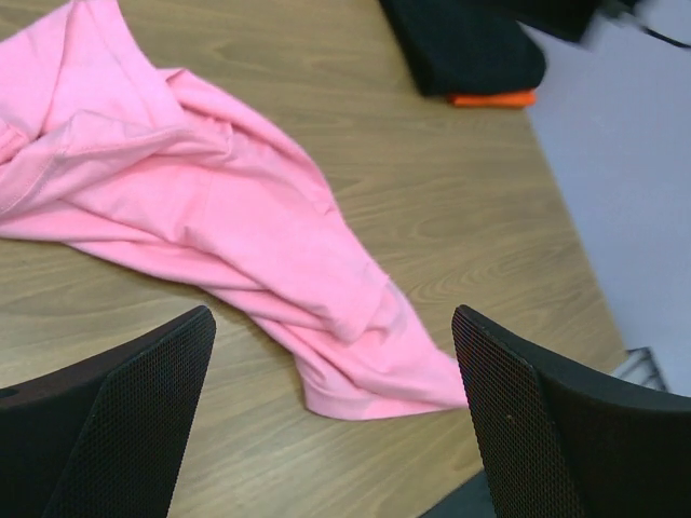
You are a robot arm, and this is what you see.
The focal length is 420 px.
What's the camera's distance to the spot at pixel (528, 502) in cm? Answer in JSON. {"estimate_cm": 8.8}
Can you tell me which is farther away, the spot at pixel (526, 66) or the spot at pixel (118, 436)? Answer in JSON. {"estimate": "spot at pixel (526, 66)"}
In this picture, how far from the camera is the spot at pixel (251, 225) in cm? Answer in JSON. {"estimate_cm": 33.6}
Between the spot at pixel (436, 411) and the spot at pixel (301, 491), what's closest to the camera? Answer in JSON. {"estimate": "spot at pixel (301, 491)"}
